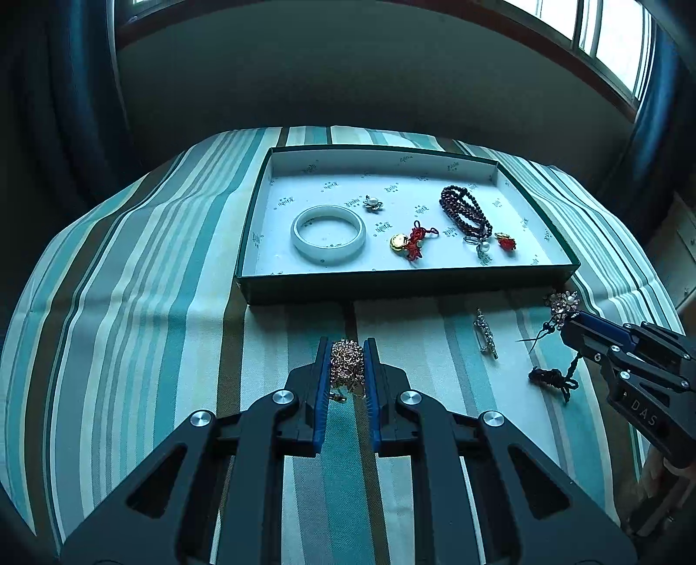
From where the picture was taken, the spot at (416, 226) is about 0.26 m away.
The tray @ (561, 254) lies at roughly 0.24 m from the camera.
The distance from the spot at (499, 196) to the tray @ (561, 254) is 0.14 m.
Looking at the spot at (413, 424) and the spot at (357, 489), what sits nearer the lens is the spot at (413, 424).
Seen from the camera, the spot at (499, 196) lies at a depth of 0.33 m.
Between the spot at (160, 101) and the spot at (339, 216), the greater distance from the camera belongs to the spot at (160, 101).
